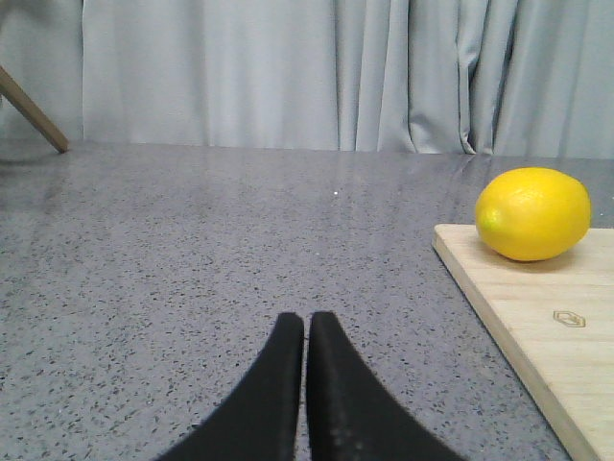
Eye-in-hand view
Straight-line range from the fingertips to the lemon: 243 mm.
